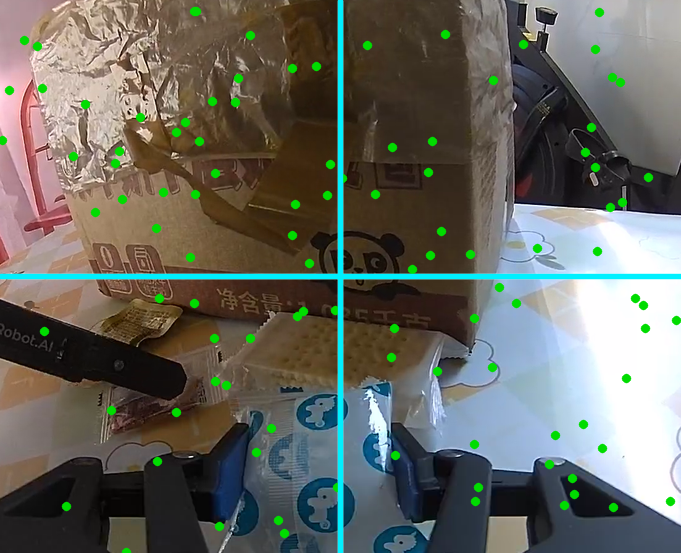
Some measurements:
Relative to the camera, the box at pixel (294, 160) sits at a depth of 17.2 centimetres.
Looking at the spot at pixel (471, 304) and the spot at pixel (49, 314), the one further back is the spot at pixel (49, 314).
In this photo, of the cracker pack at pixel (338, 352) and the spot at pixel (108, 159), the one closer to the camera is the cracker pack at pixel (338, 352).
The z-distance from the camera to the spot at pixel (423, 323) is 21.8 centimetres.
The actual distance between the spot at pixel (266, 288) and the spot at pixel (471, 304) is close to 11.1 centimetres.
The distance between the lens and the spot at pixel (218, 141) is 21.4 centimetres.
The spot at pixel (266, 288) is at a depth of 25.2 centimetres.
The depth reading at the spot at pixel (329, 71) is 17.5 centimetres.
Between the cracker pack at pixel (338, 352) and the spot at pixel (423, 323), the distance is 4.3 centimetres.
